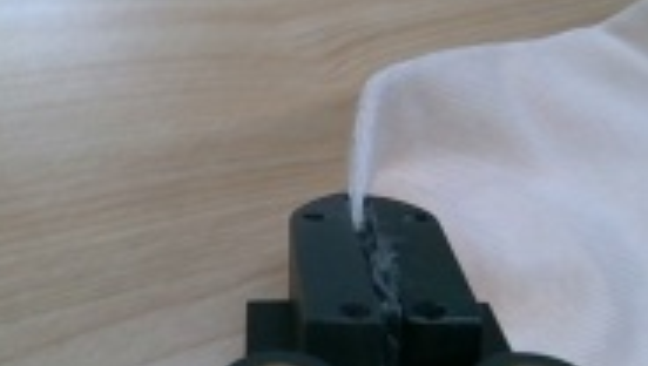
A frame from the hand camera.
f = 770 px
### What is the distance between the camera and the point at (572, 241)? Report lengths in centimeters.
16.1 centimeters

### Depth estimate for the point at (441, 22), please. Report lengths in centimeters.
21.1 centimeters

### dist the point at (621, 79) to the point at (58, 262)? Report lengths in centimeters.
13.7 centimeters

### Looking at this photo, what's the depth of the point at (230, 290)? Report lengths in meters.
0.139 meters

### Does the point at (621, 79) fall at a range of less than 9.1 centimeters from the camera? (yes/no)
no

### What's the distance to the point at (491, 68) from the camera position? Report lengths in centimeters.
17.5 centimeters

